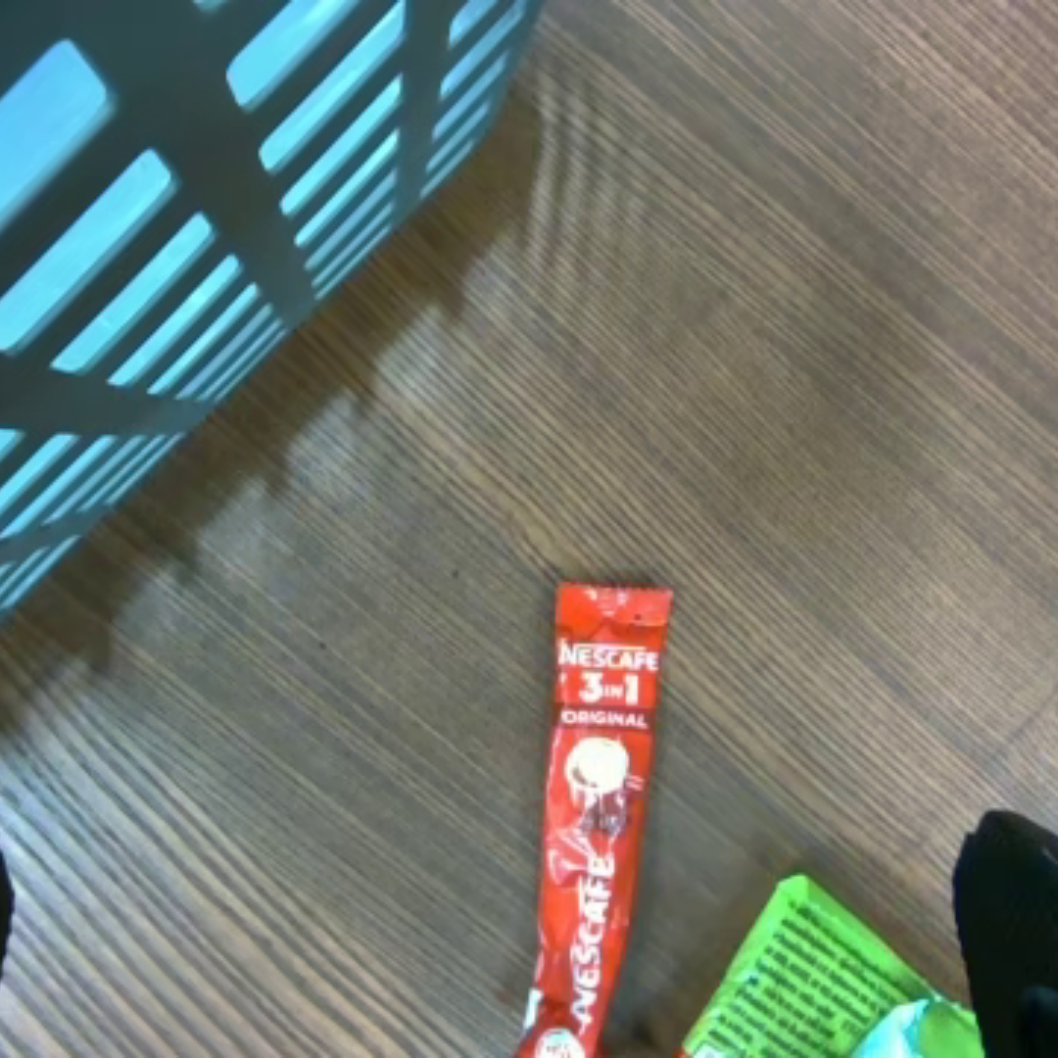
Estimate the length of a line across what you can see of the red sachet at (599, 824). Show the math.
Real span ~ 2.8 cm
Endpoints: (544, 818), (638, 829)
Span in pixels = sqrt((638 - 544)**2 + (829 - 818)**2) = 95 px
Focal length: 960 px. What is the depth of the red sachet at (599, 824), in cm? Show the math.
Distance from the camera = focal length * real span / span in pixels = 960 * 2.8 / 95 = 28.3 cm
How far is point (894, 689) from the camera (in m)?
0.30
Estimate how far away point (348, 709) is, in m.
0.29
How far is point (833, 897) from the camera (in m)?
0.29
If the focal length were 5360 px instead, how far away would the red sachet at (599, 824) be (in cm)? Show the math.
Distance from the camera = focal length * real span / span in pixels = 5360 * 2.8 / 95 = 158.0 cm
